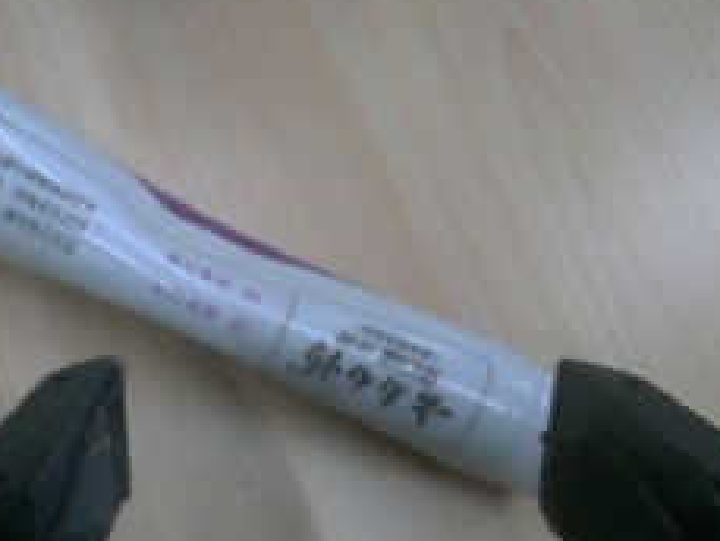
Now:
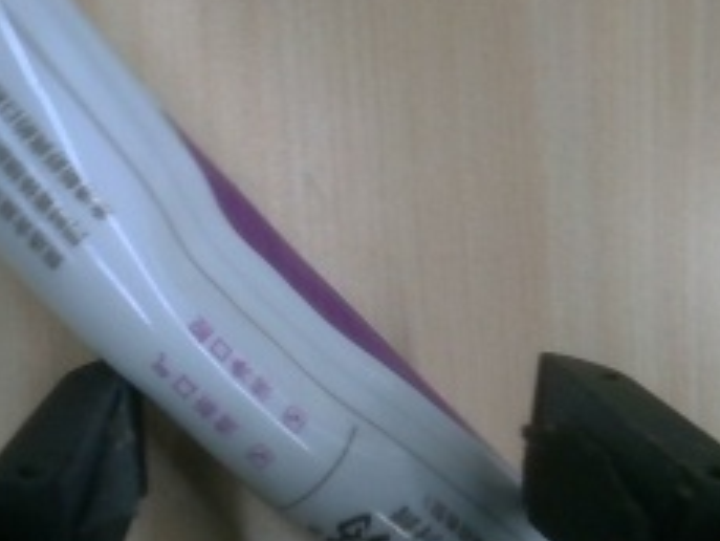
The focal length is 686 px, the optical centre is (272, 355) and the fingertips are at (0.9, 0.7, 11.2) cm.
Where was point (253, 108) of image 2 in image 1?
[167, 152]
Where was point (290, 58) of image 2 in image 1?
[182, 116]
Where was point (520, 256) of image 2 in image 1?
[382, 197]
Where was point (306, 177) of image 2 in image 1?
[216, 184]
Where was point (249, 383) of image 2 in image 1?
[215, 281]
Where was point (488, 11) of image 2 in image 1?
[304, 55]
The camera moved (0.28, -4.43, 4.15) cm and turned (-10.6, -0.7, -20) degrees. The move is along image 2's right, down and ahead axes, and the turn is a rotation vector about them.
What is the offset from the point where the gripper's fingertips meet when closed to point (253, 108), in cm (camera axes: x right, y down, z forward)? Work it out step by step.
Same point in image 1: (167, 152)
Lens distortion: small
Corrected for the turn = (167, 152) rotated by (10.6, 0.7, 20) degrees = (272, -18)
Shift in y = -18 - 108 = -126 px
Pixels from centre = -18 - 355 = -373 px
Depth = (focal length * move down - pixels from centre * move ahead) / shift = (686 * (-4.43) - (-373) * 4.15) / (-126) = (-3038.98 - (-1547.95)) / (-126) = -1491.03 / (-126) = 11.8 cm
Right of the camera = (x - centre x) * depth / focal length = (253 - 272) * 11.8 / 686 = -0.3 cm
Down from the camera = (y - centre y) * depth / focal length = (108 - 355) * 11.8 / 686 = -4.2 cm
Offset = (right, down, depth) - fingertips = (-0.3, -4.2, 11.8) - (0.9, 0.7, 11.2) = (-1.2, -4.9, 0.6) cm
Is that point where the fingertips would close? no
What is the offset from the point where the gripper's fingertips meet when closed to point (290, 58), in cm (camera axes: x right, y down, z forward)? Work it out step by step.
Same point in image 1: (182, 116)
Lens distortion: small
Corrected for the turn = (182, 116) rotated by (10.6, 0.7, 20) degrees = (301, -52)
Shift in y = -52 - 58 = -110 px
Pixels from centre = -52 - 355 = -407 px
Depth = (focal length * move down - pixels from centre * move ahead) / shift = (686 * (-4.43) - (-407) * 4.15) / (-110) = (-3038.98 - (-1689.05)) / (-110) = -1349.93 / (-110) = 12.3 cm
Right of the camera = (x - centre x) * depth / focal length = (290 - 272) * 12.3 / 686 = 0.3 cm
Down from the camera = (y - centre y) * depth / focal length = (58 - 355) * 12.3 / 686 = -5.3 cm
Offset = (right, down, depth) - fingertips = (0.3, -5.3, 12.3) - (0.9, 0.7, 11.2) = (-0.6, -6.0, 1.1) cm
Is that point where the fingertips would close? no
